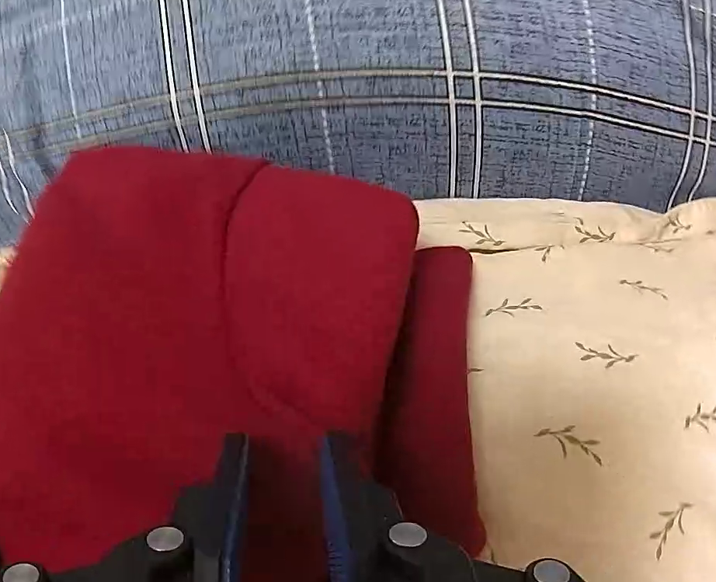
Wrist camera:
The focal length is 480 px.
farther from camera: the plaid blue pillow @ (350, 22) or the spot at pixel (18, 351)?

The plaid blue pillow @ (350, 22) is further.

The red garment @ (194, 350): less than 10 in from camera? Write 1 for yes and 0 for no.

1

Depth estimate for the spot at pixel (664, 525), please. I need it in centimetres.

It's 12.9 cm away.

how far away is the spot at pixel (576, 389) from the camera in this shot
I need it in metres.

Looks like 0.175 m.

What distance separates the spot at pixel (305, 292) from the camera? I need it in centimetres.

About 16.9 cm from the camera.

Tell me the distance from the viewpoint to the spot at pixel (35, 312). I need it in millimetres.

Somewhere near 165 mm.

